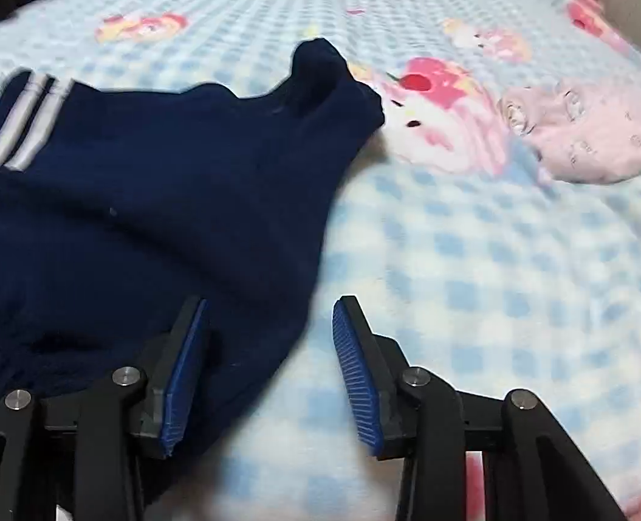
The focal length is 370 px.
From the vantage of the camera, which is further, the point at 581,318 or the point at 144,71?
the point at 144,71

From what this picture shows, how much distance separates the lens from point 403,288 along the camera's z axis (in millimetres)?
148

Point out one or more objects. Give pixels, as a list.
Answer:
- small pink garment (591,137)

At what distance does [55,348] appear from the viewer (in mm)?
109

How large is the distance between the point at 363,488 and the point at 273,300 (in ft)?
0.245

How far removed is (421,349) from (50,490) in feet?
0.404

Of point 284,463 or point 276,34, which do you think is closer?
point 284,463

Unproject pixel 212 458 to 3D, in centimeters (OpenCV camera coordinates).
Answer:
(-3.3, 6.6, 10.8)

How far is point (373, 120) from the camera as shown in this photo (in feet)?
0.594

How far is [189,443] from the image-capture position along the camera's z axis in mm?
101

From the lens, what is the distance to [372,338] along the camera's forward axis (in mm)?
104

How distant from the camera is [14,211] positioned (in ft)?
0.416

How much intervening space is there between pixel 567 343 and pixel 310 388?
113mm

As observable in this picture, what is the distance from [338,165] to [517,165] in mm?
123

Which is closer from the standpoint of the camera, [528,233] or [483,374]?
[483,374]

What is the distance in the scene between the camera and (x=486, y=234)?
0.540 ft

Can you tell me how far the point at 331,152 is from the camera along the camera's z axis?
0.172 metres

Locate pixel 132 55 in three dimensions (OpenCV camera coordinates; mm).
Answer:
(-181, -200, 294)
